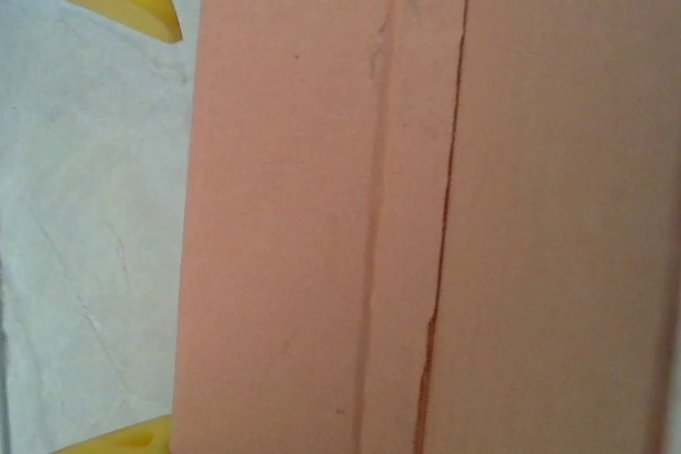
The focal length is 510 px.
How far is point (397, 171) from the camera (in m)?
0.07
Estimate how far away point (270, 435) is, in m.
0.07
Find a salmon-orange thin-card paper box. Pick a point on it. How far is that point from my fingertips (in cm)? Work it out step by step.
Where the fingertips would meet: at (284, 438), depth ~ 9.3 cm
Salmon-orange thin-card paper box: at (441, 136), depth ~ 6.3 cm
Forward = object depth - fingertip depth = 6.3 - 9.3 = -3.0 cm
Right of the fingertips ~ 1.9 cm
Down from the fingertips ~ -4.9 cm
Total distance = sqrt(forward**2 + right**2 + down**2) = sqrt((-3.0)**2 + 1.9**2 + (-4.9)**2) = 6.1 cm
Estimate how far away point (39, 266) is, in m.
0.30
